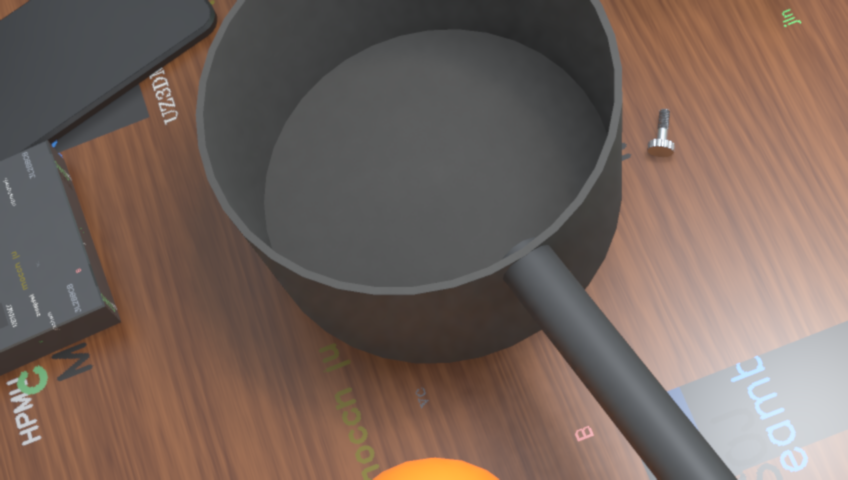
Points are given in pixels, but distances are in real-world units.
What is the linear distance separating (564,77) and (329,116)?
10.9 centimetres

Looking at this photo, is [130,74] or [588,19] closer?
[588,19]

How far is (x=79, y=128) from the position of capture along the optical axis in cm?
72.7

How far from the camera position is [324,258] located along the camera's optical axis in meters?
0.68

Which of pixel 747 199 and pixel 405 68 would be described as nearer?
pixel 747 199

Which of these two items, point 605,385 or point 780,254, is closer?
point 605,385

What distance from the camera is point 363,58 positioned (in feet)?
2.34

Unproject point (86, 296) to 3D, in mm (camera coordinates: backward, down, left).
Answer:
(-668, 25, 148)

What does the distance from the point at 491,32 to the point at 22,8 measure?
23.2 centimetres

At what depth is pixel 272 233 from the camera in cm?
68.8

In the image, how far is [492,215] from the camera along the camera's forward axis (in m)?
0.68

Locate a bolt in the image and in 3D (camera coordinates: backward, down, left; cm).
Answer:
(661,140), at (-66.8, -4.4, -10.4)

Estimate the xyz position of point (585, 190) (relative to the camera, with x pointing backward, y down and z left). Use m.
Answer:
(-0.574, -0.019, -0.061)

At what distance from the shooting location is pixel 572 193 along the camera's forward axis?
0.67 meters

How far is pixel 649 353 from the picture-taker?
646mm

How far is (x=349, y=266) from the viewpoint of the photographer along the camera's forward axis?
676mm

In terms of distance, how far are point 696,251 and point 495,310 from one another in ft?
0.35

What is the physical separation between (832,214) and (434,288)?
19.5 centimetres
